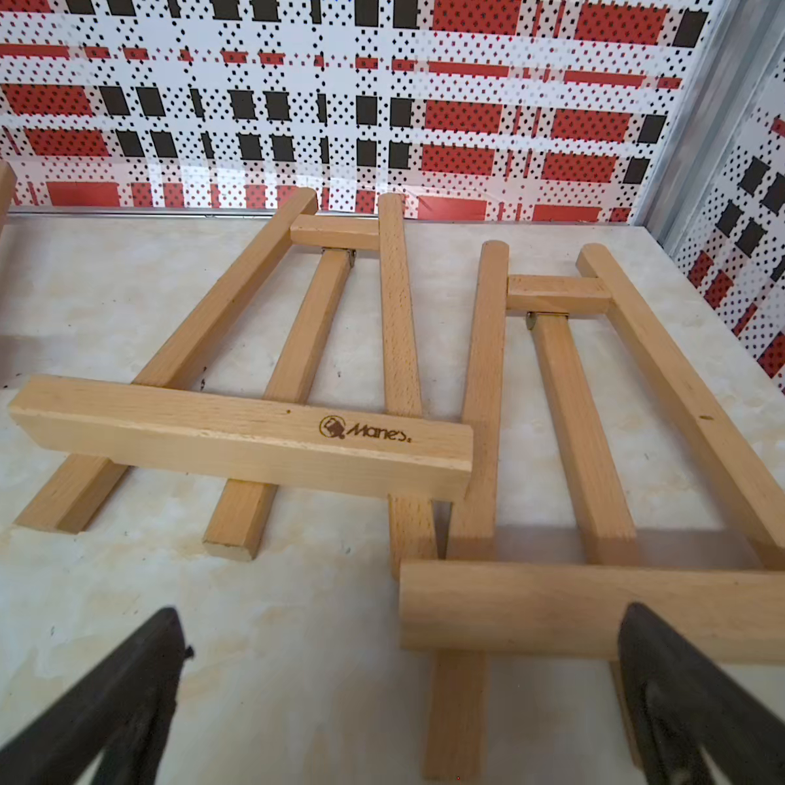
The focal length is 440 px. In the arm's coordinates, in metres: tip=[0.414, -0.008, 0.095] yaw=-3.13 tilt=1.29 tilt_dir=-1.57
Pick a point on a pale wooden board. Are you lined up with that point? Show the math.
Pale wooden board: at (471, 606)
Spot straight below the gripper: (379, 734)
Error right in the picture ≈ 0.026 m
Error up in the picture ≈ 0.023 m
Picture right, in the arm's axes = (cos(yaw), sin(yaw)) = (cos(-3.13), sin(-3.13)) = (-1.000, -0.012)
Picture up, in the arm's axes = (-sin(yaw), cos(yaw)) = (0.012, -1.000)
Move = error right * picture right + error up * picture up = 0.026 * (-1.000, -0.012) + 0.023 * (0.012, -1.000) = (-0.026, -0.023) m
Target = tip + move = (0.414, -0.008) + (-0.026, -0.023) = (0.388, -0.031) m
Distance to move = sqrt((-0.026)^2 + (-0.023)^2) = 0.035 m
Lined up (within 0.02 m)? 0.035 >= 0.02, so no
